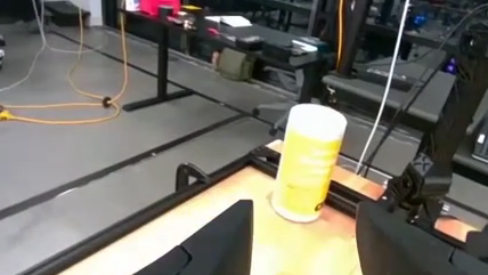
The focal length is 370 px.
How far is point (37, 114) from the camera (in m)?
2.723
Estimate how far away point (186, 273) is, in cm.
6.3
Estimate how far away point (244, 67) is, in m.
4.048
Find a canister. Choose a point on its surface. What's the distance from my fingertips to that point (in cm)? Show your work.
Where the fingertips would meet: at (303, 216), depth ≈ 11.0 cm
Canister: at (308, 162), depth ≈ 67.9 cm
Ahead = object depth − fingertip depth = 67.9 − 11.0 = 56.9 cm
Right of the fingertips ≈ 6.2 cm
Down from the fingertips ≈ 0.0 cm
Straight-line distance = √(ahead² + right² + down²) = √(56.9² + 6.2² + 0.0²) = 57.2 cm
